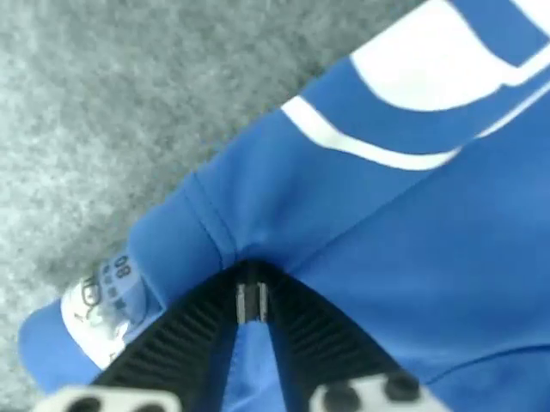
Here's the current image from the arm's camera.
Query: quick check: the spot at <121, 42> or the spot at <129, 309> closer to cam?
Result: spot at <121, 42>
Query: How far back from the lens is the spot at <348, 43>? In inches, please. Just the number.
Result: 3.6
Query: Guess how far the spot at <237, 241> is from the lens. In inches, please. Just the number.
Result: 4.2
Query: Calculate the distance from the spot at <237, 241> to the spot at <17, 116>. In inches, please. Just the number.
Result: 2.4
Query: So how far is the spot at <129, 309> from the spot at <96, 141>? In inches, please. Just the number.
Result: 1.8
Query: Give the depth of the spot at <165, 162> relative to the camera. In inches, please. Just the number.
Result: 4.0
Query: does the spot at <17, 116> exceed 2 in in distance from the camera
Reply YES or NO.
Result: YES
